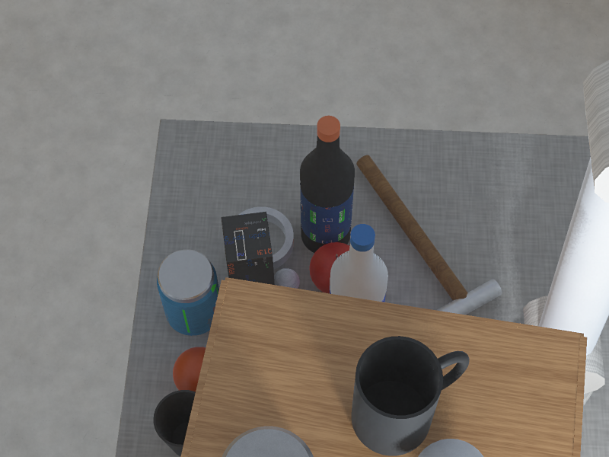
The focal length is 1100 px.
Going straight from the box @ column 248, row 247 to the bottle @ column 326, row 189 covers 0.14 metres.
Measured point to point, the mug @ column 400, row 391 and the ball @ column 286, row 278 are 0.61 metres apart.
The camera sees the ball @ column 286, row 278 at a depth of 1.61 metres.
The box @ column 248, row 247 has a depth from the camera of 1.46 metres.
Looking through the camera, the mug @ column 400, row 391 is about 1.01 metres away.
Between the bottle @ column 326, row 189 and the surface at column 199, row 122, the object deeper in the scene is the surface at column 199, row 122.
